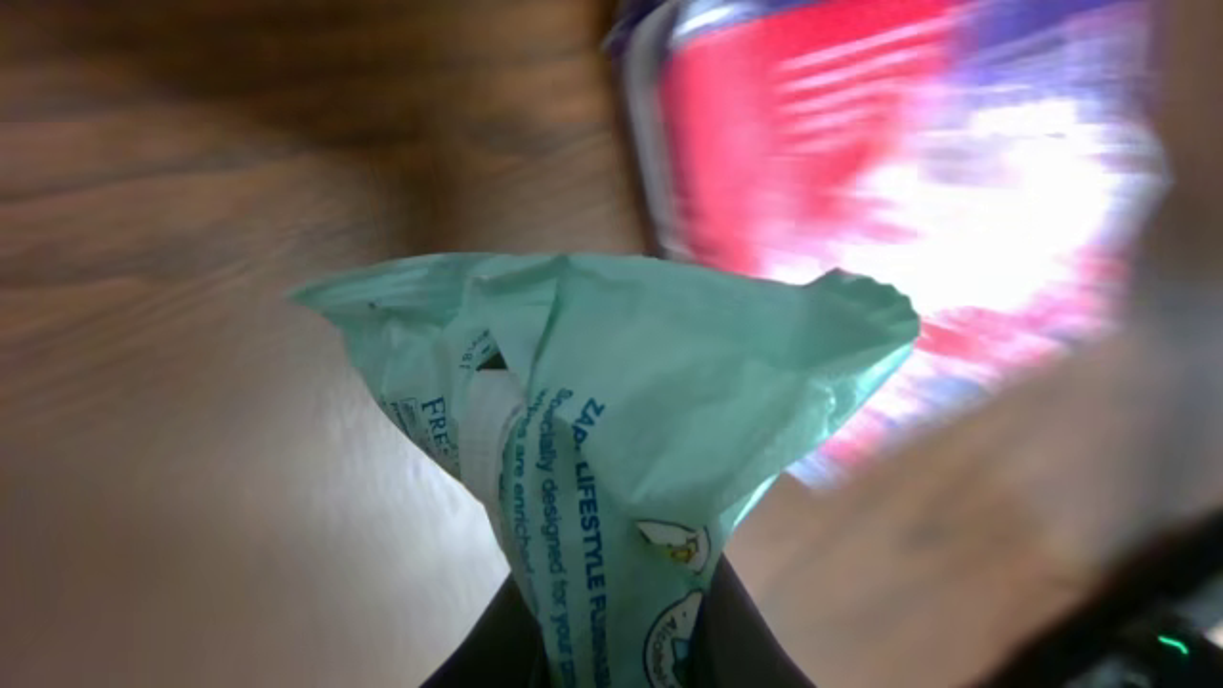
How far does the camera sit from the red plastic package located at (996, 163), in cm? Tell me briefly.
Maybe 22.7 cm.
